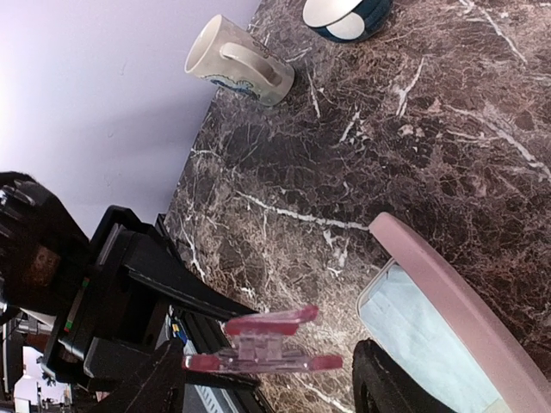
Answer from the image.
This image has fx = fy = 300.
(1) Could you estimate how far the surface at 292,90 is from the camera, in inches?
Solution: 15.9 inches
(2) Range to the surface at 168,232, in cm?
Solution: 64.9 centimeters
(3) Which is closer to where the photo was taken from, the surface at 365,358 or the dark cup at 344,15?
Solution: The surface at 365,358
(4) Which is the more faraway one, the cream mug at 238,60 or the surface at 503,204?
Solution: The cream mug at 238,60
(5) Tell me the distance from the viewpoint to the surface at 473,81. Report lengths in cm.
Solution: 19.9 centimeters
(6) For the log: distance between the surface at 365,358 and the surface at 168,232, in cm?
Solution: 62.1 centimeters
